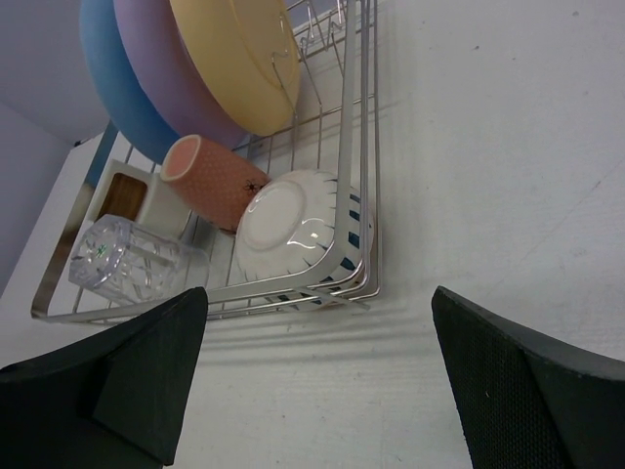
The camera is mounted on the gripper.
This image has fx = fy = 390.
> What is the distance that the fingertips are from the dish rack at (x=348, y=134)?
About 118 millimetres.
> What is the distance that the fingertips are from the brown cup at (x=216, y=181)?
About 182 millimetres.
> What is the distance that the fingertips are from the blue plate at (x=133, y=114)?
About 283 millimetres.
